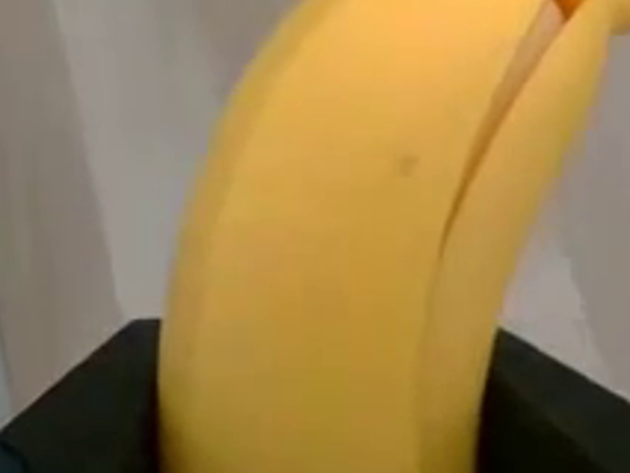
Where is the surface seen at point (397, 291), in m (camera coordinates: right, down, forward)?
(0.007, 0.004, 0.081)

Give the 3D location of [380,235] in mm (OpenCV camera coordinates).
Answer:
(5, 0, 81)

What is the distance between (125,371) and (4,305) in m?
0.220

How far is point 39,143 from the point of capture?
308mm

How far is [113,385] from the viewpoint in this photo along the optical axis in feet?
0.271

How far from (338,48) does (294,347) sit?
0.085ft

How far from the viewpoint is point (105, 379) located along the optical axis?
0.276 feet

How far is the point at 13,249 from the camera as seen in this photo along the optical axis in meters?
0.297

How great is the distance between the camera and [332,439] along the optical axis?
0.080 meters

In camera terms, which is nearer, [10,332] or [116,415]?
[116,415]

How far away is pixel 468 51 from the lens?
8.3 cm

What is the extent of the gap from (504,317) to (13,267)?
154 millimetres

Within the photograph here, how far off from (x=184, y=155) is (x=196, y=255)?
0.759ft

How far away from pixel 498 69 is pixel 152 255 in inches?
8.97

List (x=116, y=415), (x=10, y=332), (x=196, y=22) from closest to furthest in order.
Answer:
(x=116, y=415) → (x=10, y=332) → (x=196, y=22)

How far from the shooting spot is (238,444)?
8.1cm

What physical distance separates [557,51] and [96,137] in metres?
0.242

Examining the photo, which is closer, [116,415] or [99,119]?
[116,415]

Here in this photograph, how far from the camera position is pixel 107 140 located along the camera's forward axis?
0.310 meters

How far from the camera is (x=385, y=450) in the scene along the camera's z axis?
81mm

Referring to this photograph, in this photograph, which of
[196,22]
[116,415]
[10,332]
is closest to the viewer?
[116,415]

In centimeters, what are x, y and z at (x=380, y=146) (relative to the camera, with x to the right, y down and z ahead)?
(0.5, -0.8, 8.2)
